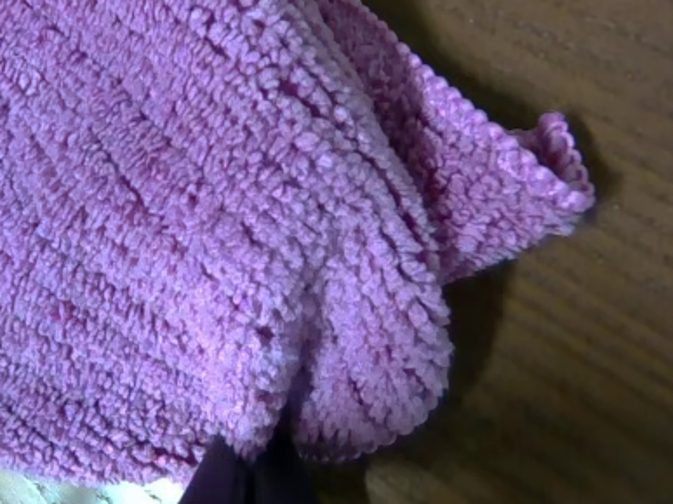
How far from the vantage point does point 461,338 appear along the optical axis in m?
0.093

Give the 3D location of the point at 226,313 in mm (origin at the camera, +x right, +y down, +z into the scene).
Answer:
(-17, 9, 85)

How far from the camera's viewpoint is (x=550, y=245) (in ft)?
0.301

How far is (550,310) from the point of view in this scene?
9.1 centimetres

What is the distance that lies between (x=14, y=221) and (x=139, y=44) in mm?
39

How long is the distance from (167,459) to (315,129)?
0.189 ft

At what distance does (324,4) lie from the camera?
91 mm

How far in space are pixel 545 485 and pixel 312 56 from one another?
74mm

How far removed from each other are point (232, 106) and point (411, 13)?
3.3cm

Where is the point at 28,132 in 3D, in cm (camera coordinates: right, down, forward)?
(-5.6, -2.2, 9.6)

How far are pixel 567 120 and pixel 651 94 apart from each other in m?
0.011

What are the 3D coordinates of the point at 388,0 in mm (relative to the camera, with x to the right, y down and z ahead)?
(8, -41, 96)

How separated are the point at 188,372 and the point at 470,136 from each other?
0.183ft

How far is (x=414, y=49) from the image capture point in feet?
0.314

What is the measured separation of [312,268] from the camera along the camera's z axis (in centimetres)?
8.5

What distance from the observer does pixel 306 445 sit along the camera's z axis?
8.8cm

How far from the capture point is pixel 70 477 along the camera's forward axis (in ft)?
0.300

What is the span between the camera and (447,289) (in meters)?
0.093
